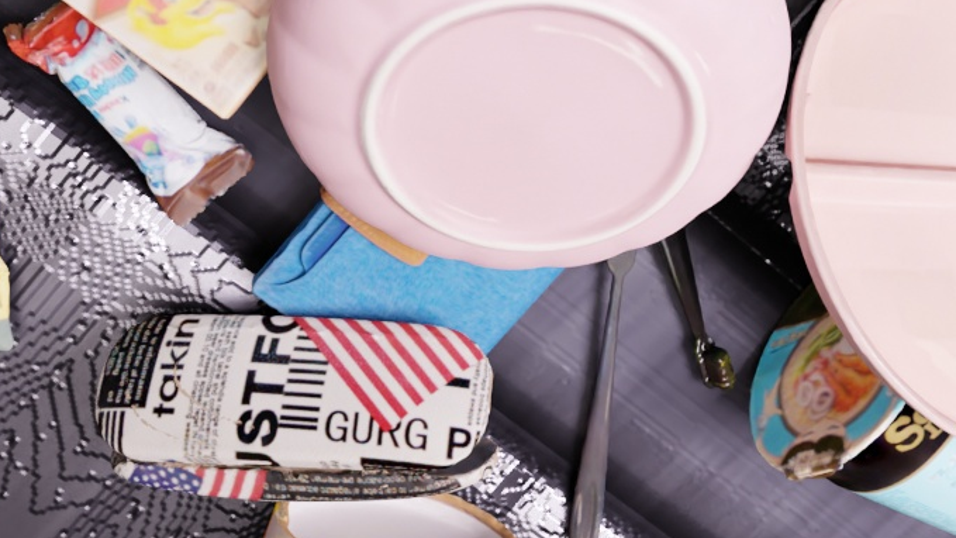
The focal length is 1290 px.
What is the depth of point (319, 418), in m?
0.512
